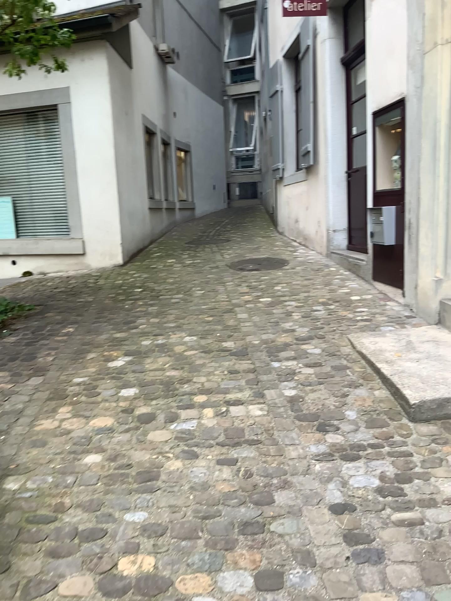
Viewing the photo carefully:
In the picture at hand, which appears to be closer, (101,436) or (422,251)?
(101,436)

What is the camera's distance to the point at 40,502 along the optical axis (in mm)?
1997

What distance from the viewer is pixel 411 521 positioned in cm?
187

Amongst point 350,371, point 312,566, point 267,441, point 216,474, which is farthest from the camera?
point 350,371

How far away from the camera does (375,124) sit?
4.47 metres

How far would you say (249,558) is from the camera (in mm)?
1726

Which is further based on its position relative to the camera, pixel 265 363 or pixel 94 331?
pixel 94 331

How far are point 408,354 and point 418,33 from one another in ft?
7.40

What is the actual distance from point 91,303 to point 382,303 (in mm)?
2624

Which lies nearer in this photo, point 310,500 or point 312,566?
point 312,566

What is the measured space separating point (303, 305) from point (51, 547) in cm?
290

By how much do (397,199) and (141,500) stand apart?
353cm

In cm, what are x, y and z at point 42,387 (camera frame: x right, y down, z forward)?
(-110, 56, 303)

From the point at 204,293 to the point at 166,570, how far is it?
3299mm

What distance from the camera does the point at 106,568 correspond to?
5.57 feet

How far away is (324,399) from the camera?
272 centimetres

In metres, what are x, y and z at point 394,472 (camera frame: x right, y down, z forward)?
(0.72, 0.75, 2.12)

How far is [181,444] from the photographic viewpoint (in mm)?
2367

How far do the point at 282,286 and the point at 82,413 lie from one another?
2682 millimetres

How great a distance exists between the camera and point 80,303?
4750 millimetres

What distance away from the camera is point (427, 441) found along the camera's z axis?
2.29 metres

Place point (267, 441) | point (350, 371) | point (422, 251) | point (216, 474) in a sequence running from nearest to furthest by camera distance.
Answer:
point (216, 474) → point (267, 441) → point (350, 371) → point (422, 251)

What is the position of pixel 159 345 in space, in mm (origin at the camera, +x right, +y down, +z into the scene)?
(-463, 366, 3586)
